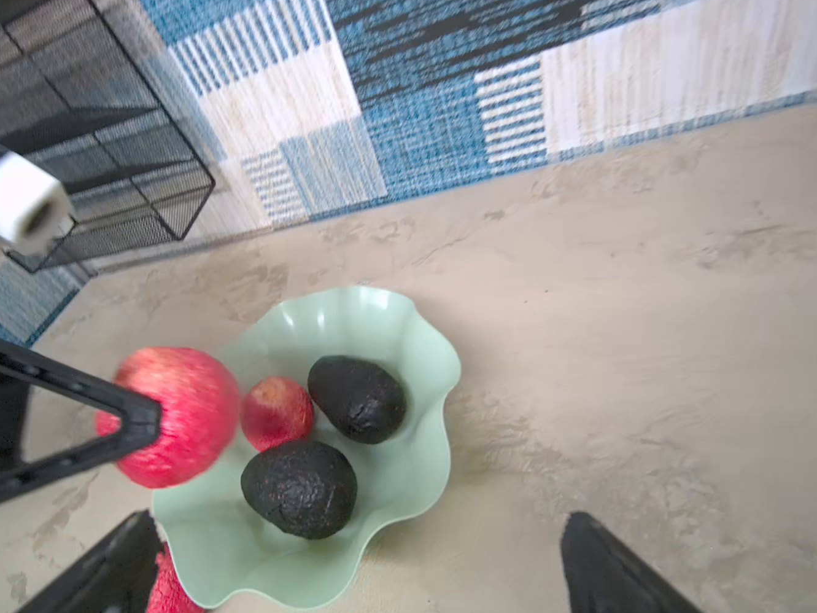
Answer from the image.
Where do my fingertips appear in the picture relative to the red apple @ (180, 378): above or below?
Below
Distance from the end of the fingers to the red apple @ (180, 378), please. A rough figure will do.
11 cm
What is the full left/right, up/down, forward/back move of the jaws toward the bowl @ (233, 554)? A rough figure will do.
Left 8 cm / down 15 cm / forward 10 cm
